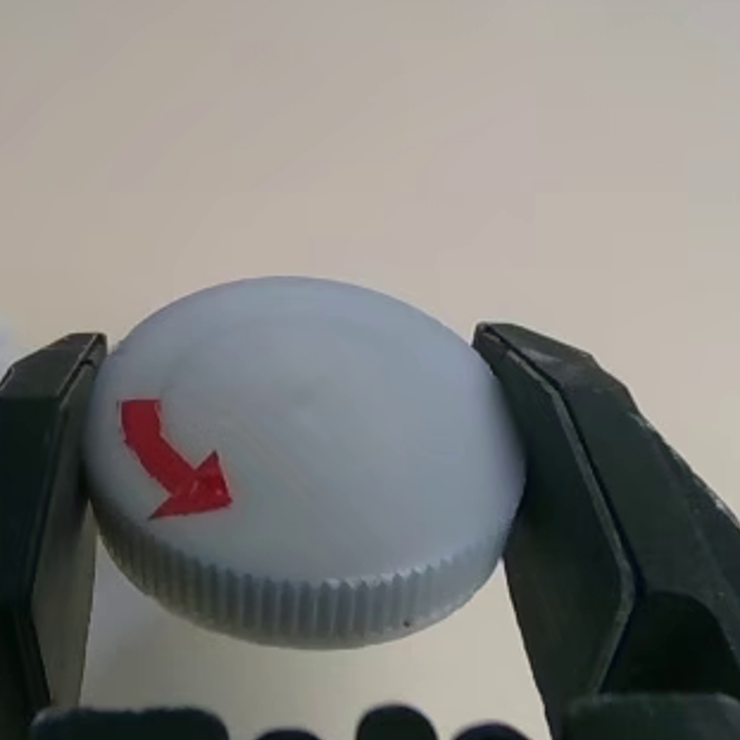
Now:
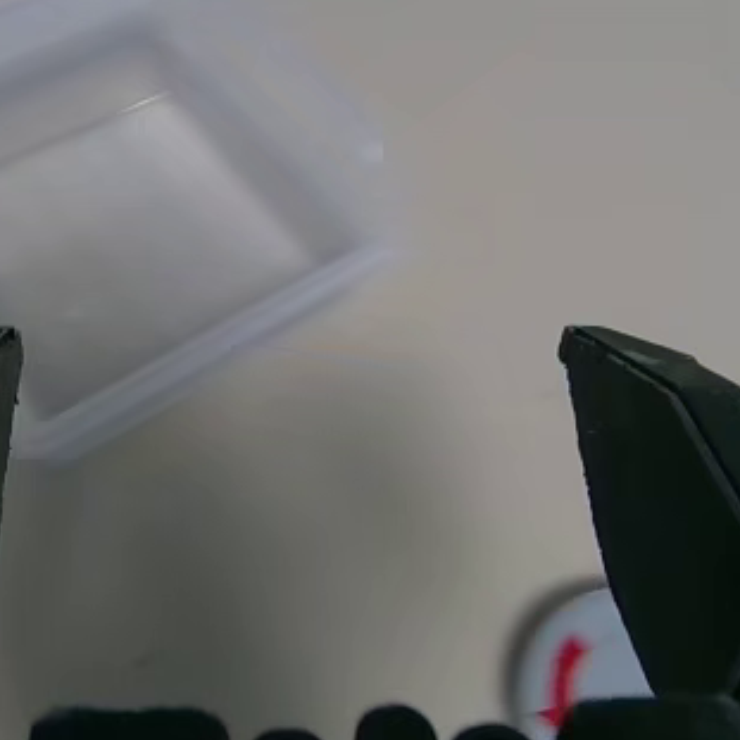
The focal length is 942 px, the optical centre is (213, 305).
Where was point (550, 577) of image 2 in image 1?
out of view
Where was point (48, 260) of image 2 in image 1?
out of view
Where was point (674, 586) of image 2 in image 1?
on the gripper
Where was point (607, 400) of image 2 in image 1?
on the gripper
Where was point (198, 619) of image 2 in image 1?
out of view
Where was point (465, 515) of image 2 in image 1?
out of view
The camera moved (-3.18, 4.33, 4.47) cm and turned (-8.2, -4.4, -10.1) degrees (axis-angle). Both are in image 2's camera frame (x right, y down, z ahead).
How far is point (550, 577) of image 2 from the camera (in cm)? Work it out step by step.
In image 1: out of view, so can't triangulate
Estimated depth ≈ 19.3 cm
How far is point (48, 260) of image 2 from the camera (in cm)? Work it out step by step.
In image 1: out of view, so can't triangulate
Estimated depth ≈ 24.2 cm
